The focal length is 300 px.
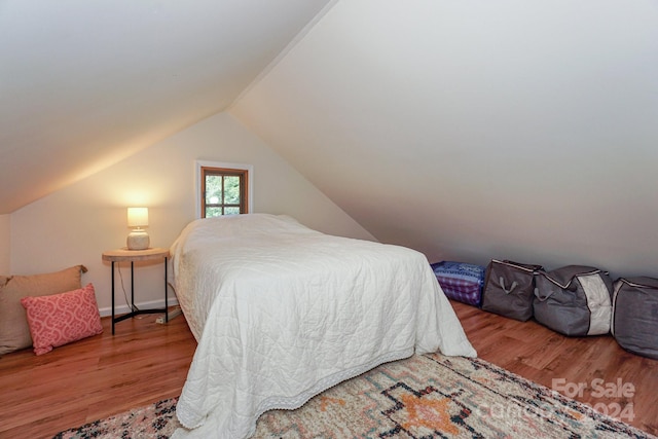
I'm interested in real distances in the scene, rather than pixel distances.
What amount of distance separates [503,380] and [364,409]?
92cm

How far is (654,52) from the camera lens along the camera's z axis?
3.81 ft

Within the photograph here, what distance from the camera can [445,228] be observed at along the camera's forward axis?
342 centimetres

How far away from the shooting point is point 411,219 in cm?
359

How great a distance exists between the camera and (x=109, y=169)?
109 inches

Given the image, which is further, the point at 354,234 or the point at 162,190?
the point at 354,234

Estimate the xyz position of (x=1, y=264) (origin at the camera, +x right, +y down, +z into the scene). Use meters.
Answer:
(-2.53, 0.35, 2.30)

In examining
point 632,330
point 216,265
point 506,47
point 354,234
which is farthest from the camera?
point 354,234

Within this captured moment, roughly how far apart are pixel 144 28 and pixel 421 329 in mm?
2170

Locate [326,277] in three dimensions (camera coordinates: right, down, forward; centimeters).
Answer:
(-1, 32, 167)

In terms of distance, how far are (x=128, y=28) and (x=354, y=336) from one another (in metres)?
1.70

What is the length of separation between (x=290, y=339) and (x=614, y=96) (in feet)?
6.28

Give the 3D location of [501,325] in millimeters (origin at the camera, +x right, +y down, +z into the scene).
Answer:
(1585, 975, 2748)

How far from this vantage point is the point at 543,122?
1.65 meters

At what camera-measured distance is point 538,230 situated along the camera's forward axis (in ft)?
8.67

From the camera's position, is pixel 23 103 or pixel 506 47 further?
pixel 506 47

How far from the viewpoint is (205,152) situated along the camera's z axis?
3262 mm

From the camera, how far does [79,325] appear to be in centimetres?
228

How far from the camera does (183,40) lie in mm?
1174

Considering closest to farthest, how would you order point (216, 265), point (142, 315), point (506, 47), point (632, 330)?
point (506, 47)
point (216, 265)
point (632, 330)
point (142, 315)

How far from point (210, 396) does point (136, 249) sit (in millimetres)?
1841

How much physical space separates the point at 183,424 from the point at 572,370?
2356mm
